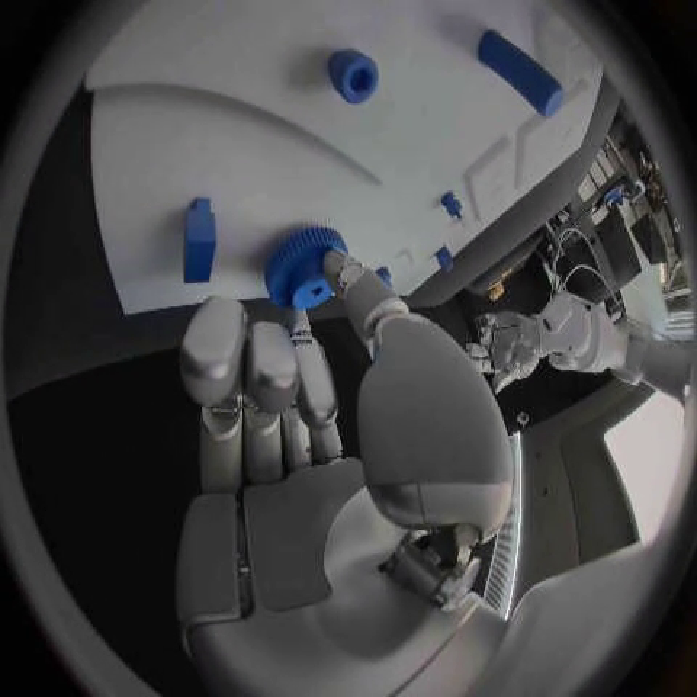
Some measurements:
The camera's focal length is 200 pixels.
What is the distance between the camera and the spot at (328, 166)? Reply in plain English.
8.8 cm from the camera.
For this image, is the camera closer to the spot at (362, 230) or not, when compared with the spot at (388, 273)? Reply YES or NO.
YES
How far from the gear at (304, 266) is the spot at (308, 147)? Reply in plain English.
Close to 6.5 cm.
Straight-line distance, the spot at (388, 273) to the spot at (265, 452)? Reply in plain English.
That's roughly 19.3 cm.
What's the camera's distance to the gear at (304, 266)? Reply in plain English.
Approximately 12.9 cm.
